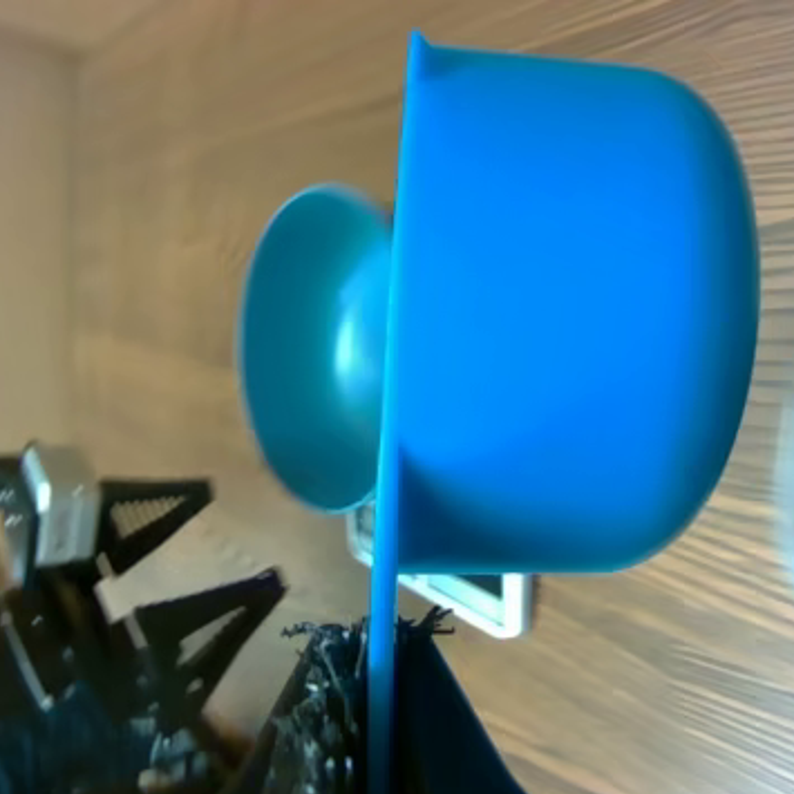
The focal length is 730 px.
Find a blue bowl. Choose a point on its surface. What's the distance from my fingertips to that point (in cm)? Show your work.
Where the fingertips would meet: pixel (390, 665), depth ≈ 9.5 cm
Blue bowl: pixel (316, 294), depth ≈ 44.4 cm
Forward = object depth - fingertip depth = 44.4 - 9.5 = 34.9 cm
Right of the fingertips ≈ -4.6 cm
Down from the fingertips ≈ -9.9 cm
Total distance = √(forward² + right² + down²) = √(34.9² + (-4.6)² + (-9.9)²) = 36.6 cm
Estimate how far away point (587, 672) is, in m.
0.37
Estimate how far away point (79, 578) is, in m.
0.35
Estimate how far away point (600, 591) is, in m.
0.37
